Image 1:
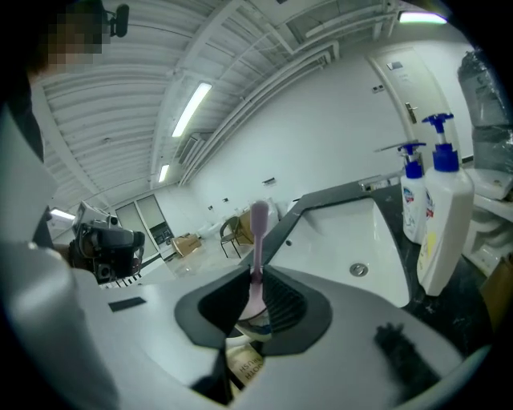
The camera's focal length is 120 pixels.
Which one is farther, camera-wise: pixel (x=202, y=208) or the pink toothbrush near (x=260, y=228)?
Pixel (x=202, y=208)
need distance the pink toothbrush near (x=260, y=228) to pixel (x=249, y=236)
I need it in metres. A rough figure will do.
2.4 m
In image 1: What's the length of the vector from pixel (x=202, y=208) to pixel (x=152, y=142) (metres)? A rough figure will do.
3.1 m
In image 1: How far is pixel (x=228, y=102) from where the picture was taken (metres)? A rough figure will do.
2.0 m
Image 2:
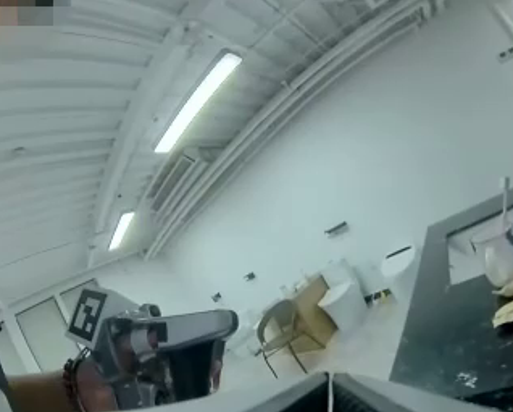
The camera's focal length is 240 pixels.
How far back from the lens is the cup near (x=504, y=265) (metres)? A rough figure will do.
0.2 m
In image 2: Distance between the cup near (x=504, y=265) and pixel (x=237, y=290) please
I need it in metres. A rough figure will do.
4.1 m
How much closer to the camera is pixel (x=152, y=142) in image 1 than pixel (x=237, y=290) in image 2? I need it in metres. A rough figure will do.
2.2 m
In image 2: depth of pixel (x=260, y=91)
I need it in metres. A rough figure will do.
2.8 m
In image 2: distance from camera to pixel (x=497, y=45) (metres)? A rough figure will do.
1.5 m
